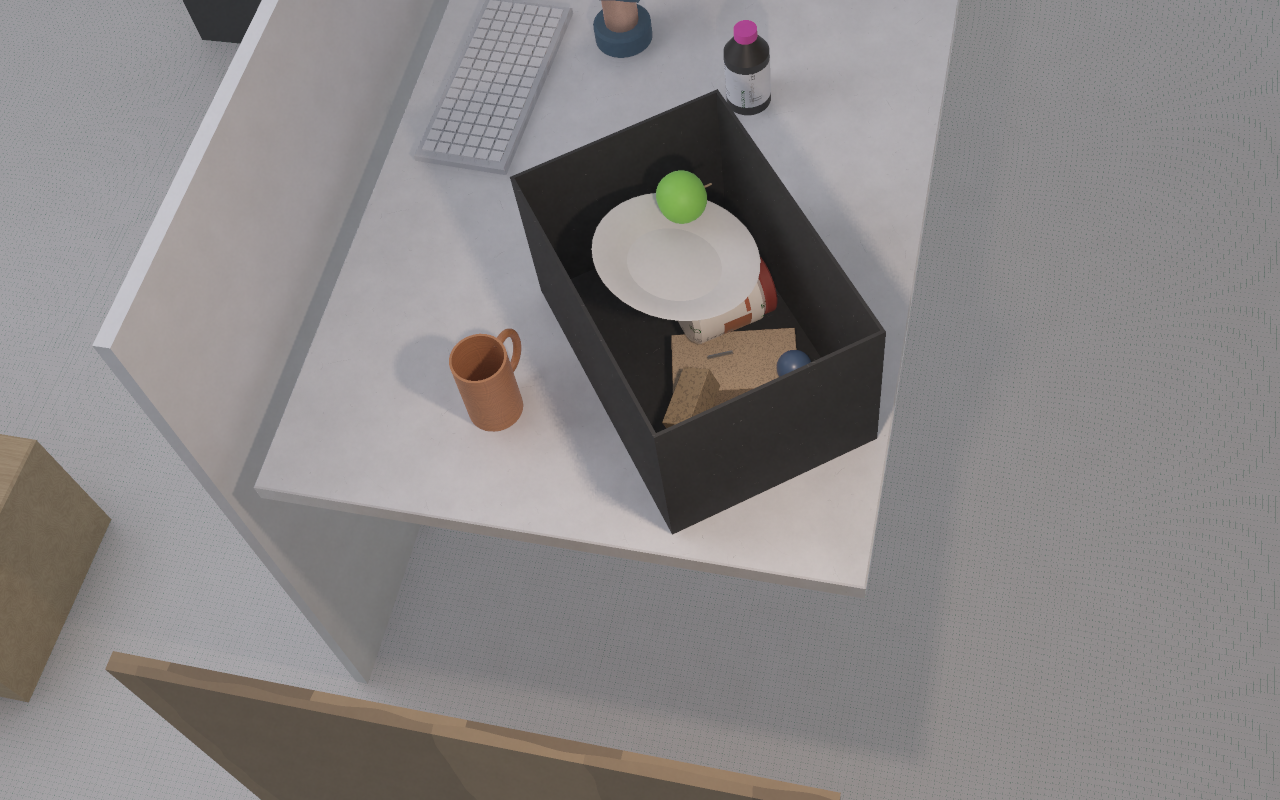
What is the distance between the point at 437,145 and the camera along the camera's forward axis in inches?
74.91

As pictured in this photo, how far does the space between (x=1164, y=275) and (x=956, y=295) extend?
1.184 feet

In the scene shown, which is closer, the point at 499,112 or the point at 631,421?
the point at 631,421

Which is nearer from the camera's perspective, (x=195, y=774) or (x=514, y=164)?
(x=514, y=164)

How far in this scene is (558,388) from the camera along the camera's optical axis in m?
1.702

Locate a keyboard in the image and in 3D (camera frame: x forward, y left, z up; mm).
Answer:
(494, 86), at (1944, 199, 428)

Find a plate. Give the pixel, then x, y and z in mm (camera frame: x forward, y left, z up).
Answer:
(675, 260), at (1599, -40, 157)

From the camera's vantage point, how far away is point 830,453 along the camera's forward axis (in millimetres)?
1601

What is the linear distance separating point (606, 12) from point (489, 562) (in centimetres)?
91.3

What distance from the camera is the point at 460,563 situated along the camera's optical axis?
2340mm

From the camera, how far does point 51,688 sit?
2299mm

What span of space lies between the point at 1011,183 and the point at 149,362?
1689 millimetres

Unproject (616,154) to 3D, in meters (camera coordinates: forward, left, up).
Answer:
(1.634, 0.027, 0.282)

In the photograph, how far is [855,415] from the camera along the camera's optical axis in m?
1.554

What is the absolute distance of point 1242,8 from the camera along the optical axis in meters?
2.789

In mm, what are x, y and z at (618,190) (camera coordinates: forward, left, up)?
(1686, 25, 248)

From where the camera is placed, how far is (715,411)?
1412mm

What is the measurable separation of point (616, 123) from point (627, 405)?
22.48 inches
